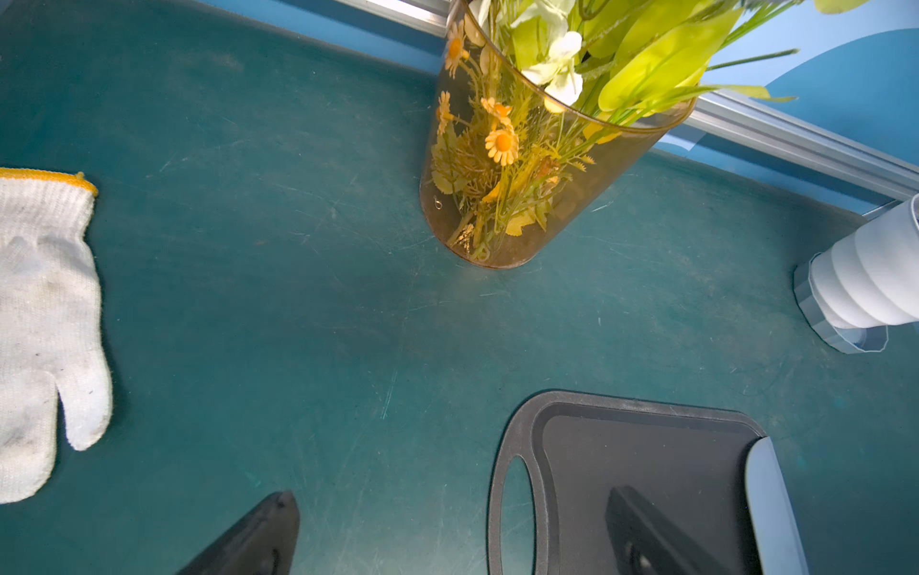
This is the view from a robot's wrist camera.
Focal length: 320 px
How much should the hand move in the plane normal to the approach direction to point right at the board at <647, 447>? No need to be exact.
0.18 m right, 0.15 m down
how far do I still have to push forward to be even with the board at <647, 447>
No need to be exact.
0.14 m
